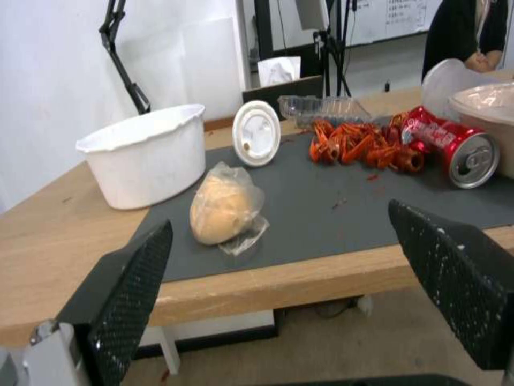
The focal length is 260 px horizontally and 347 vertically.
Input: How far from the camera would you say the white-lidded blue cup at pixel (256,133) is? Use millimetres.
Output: 471 mm.
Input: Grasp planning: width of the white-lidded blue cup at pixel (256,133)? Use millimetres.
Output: Roughly 90 mm.
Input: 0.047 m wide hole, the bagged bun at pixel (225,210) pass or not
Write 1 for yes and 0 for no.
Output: 0
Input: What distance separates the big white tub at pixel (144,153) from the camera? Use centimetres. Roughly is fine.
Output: 40 cm from the camera.
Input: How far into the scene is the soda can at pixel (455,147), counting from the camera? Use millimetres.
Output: 307 mm.
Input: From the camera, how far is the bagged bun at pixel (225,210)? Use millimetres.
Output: The bagged bun at pixel (225,210) sits about 300 mm away.
